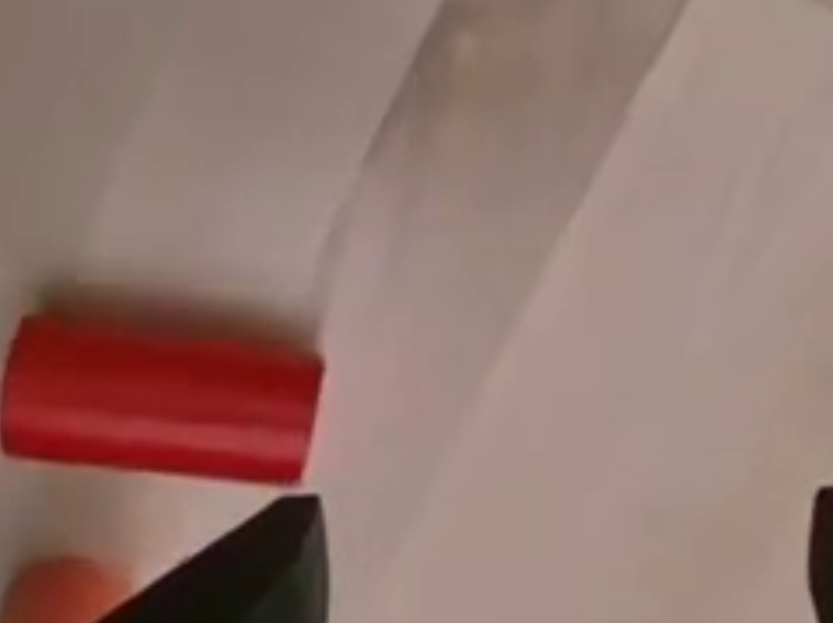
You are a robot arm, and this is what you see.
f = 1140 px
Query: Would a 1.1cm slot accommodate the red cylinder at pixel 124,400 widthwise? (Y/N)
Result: N
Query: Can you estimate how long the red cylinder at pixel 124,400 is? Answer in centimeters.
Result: 5.9
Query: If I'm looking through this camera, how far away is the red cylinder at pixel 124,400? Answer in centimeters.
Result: 22.2
